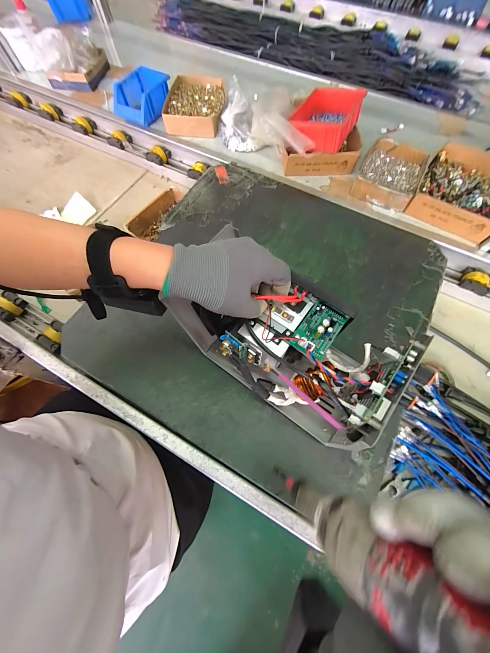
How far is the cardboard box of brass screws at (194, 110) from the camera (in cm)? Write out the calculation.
Endpoints: (163, 107), (224, 106)
Actual size ≈ 18.3 cm
Apparent size = √((224 − 163)² + (107 − 106)²) = 61 px
Focal length ≈ 240 px
Depth = focal length × actual size / apparent size = 240 × 18.3 / 61 = 72.0 cm
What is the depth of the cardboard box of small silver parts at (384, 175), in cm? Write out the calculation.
Endpoints: (402, 143), (377, 205)
Actual size ≈ 16.8 cm
Apparent size = √((402 − 377)² + (205 − 143)²) = 67 px
Depth = focal length × actual size / apparent size = 240 × 16.8 / 67 = 60.2 cm
